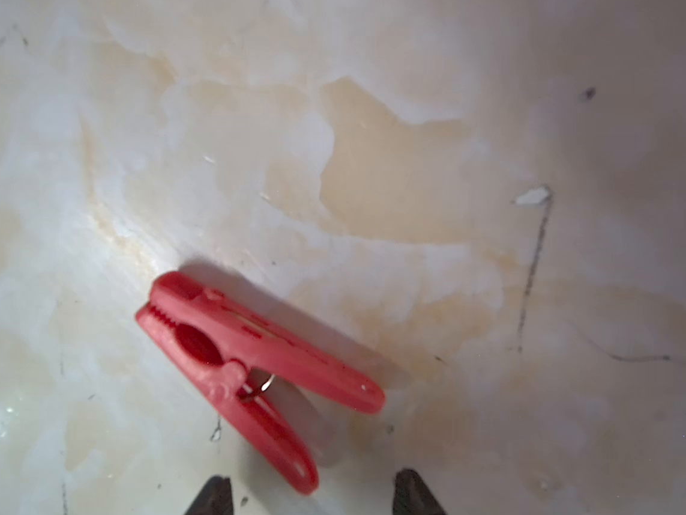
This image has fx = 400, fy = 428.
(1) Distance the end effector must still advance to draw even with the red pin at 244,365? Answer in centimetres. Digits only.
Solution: 1.1
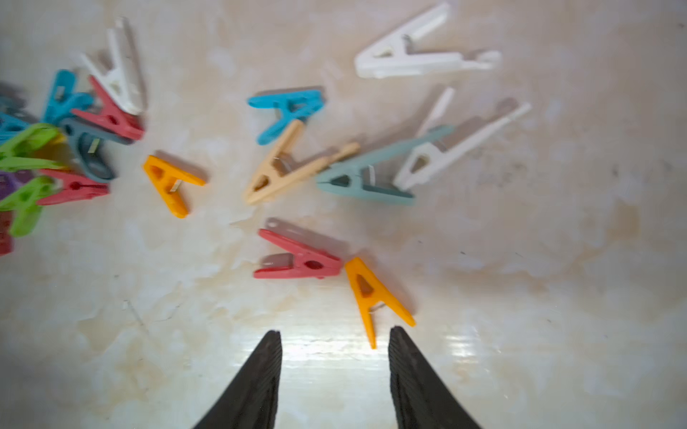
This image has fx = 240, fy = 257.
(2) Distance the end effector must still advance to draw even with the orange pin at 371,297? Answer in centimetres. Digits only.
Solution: 4.6
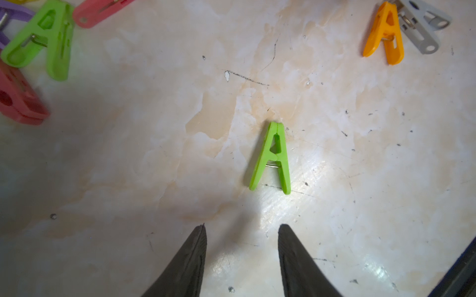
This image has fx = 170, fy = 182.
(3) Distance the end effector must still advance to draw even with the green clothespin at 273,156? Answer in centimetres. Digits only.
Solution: 3.9
